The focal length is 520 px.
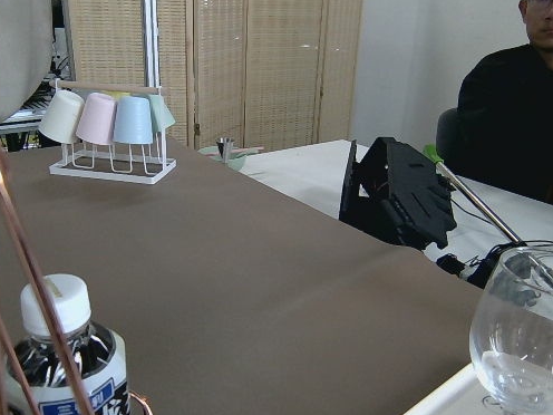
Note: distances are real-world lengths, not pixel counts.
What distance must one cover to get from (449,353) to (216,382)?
25.2 centimetres

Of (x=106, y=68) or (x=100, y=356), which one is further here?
(x=106, y=68)

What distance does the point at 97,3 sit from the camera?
164.3 cm

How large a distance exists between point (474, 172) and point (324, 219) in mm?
837

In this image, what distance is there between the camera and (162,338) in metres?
0.551

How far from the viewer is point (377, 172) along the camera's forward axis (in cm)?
95.8

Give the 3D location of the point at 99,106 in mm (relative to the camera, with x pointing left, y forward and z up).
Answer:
(329, 955, 188)

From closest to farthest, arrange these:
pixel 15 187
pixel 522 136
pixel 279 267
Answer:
pixel 279 267, pixel 15 187, pixel 522 136

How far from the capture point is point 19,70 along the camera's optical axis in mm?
1635

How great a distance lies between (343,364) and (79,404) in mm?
418

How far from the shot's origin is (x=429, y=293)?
0.668 metres

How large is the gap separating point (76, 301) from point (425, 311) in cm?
47.8

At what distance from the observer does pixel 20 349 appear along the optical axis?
254 millimetres

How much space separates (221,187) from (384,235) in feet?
1.073

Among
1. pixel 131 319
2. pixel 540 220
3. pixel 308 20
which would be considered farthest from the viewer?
pixel 308 20

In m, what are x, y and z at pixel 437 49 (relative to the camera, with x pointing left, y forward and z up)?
(-0.855, 2.823, 0.838)

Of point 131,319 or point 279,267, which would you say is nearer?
point 131,319

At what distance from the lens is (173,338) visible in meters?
0.552

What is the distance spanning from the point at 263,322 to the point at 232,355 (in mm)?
70

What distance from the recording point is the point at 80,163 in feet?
3.536

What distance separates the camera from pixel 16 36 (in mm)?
1593

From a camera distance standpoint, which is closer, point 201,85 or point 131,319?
point 131,319

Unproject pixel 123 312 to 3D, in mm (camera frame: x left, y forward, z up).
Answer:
(179, 592, -123)
